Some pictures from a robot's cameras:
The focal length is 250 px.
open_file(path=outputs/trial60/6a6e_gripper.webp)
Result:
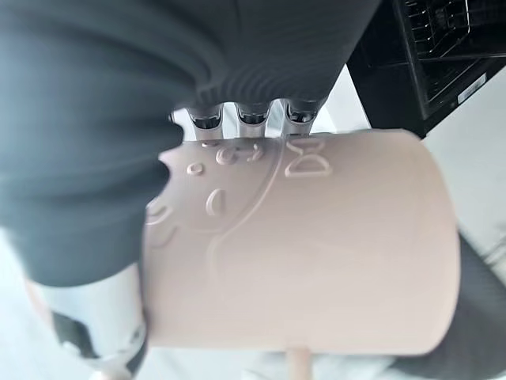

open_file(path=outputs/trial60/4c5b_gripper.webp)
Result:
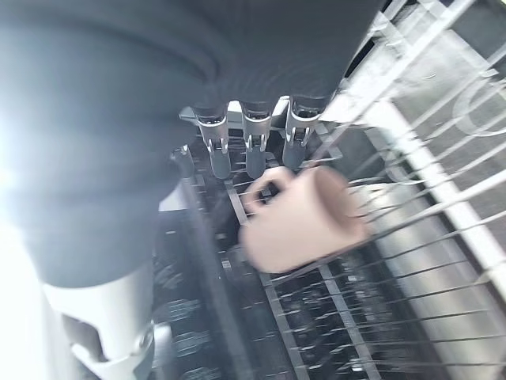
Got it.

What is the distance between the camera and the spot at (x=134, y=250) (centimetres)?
6.5
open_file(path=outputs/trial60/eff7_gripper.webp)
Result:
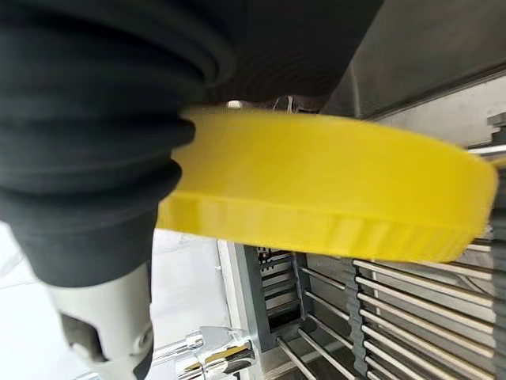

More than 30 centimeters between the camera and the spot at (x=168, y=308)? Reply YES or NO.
YES
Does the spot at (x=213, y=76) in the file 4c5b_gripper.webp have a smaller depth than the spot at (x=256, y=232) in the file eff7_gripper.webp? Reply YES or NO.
YES
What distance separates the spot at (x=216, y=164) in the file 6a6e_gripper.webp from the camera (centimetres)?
9.0
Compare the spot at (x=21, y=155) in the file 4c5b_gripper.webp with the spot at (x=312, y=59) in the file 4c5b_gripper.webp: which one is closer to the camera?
spot at (x=21, y=155) in the file 4c5b_gripper.webp
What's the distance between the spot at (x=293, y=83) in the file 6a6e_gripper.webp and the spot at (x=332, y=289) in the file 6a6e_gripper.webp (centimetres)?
6.5
